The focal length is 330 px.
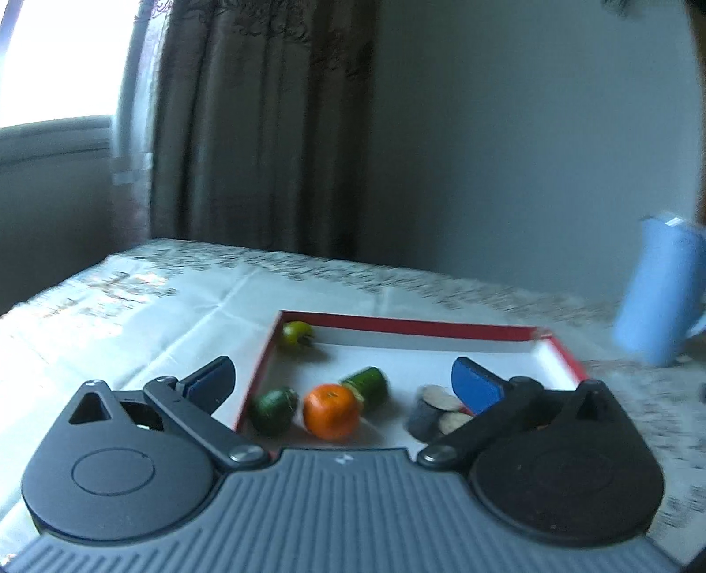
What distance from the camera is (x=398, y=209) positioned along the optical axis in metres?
1.212

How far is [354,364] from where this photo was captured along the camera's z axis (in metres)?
0.318

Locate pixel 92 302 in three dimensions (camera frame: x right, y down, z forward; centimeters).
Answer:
(-34.2, 3.0, 35.2)

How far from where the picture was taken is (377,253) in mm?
1310

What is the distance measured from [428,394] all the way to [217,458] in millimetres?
203

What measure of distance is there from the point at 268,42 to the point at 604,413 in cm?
95.7

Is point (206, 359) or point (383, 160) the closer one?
point (206, 359)

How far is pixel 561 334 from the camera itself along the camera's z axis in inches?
16.02

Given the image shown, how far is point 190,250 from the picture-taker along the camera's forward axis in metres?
0.569

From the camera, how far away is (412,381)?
0.980ft

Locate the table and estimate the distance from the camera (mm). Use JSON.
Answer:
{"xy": [133, 309], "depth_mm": 356}

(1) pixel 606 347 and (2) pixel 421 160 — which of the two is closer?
(1) pixel 606 347

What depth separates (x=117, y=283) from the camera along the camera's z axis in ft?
1.361

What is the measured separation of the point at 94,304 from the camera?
347mm

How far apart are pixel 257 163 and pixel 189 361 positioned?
655mm

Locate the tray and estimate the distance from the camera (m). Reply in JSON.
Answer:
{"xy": [411, 327], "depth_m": 0.348}

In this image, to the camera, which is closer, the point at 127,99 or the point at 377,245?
the point at 127,99

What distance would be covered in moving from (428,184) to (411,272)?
662 millimetres

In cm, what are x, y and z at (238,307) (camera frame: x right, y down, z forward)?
(-13.3, 3.5, 39.7)
